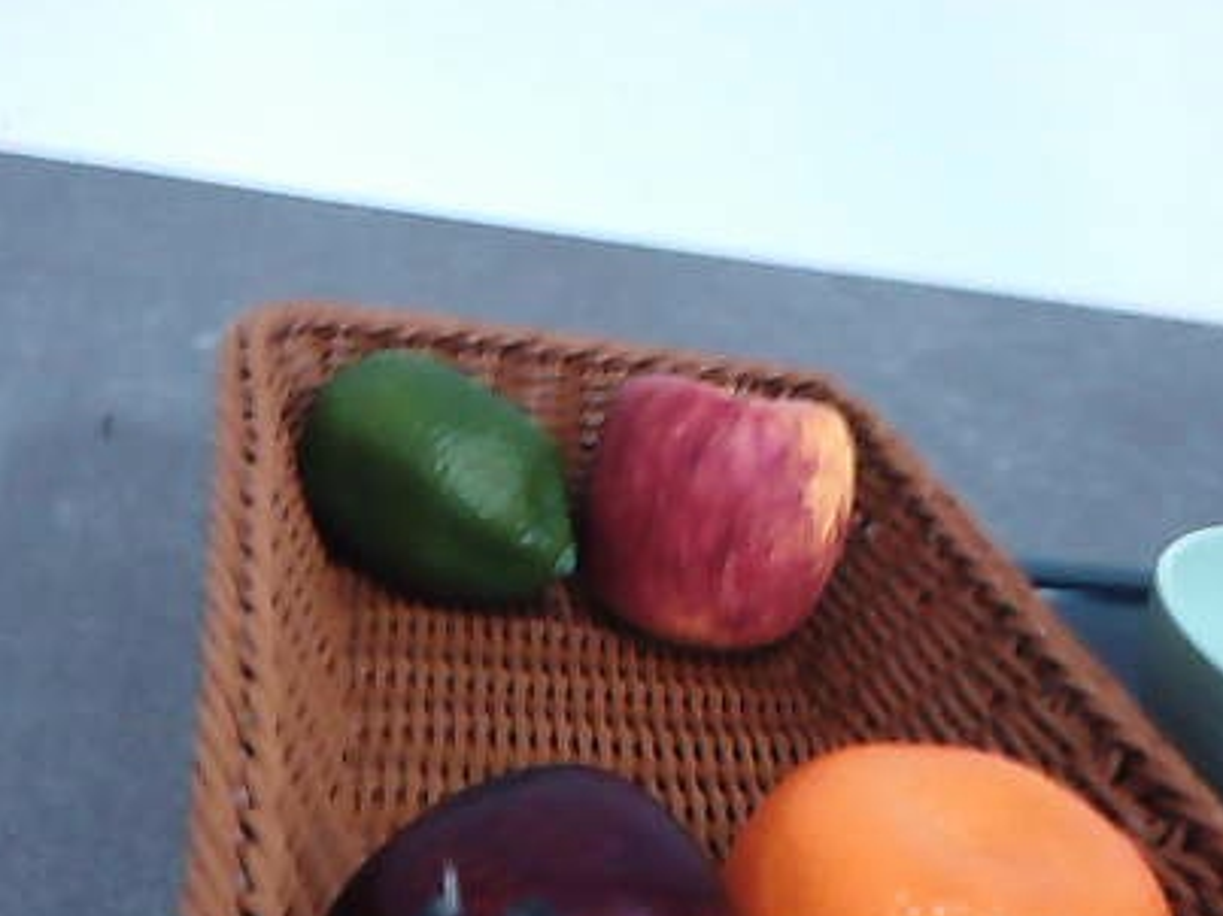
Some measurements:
Would turning the camera left swing it toward or away from the basket at pixel 292,811?
=> toward
Suppose someone pokes the basket at pixel 292,811 so it slides right in the picture; does it go away from the centre or toward the centre of the frame?
=> toward the centre
